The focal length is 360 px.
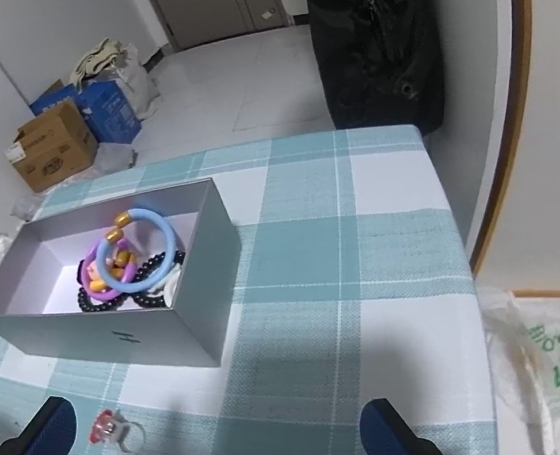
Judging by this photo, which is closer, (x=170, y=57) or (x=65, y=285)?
(x=65, y=285)

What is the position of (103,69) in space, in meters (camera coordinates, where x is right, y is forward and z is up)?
(-0.690, 1.262, 0.704)

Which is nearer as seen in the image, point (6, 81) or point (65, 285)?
point (65, 285)

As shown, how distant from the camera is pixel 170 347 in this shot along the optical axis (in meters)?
0.178

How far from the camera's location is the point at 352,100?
469 millimetres

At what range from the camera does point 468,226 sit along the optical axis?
40.9cm

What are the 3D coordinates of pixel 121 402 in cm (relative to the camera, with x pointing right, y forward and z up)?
(-9.7, 18.4, -10.6)

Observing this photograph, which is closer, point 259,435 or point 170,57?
point 259,435

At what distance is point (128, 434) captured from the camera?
0.550 feet

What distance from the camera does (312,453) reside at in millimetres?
147

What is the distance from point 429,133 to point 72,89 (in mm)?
1200

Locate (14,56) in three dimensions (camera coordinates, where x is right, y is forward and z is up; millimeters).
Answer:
(-1006, 1031, 779)

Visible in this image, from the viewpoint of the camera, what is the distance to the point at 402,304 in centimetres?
19.7

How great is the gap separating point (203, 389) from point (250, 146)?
0.246 metres

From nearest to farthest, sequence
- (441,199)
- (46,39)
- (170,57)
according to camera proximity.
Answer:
1. (441,199)
2. (46,39)
3. (170,57)

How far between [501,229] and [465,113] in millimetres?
149

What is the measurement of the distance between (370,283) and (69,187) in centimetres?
38.0

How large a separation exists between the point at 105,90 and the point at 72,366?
1328 millimetres

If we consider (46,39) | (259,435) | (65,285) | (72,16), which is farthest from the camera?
(72,16)

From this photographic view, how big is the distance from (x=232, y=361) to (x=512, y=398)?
1.707 ft

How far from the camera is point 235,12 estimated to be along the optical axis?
2.137 metres

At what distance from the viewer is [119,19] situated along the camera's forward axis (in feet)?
5.921

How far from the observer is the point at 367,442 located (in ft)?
0.306
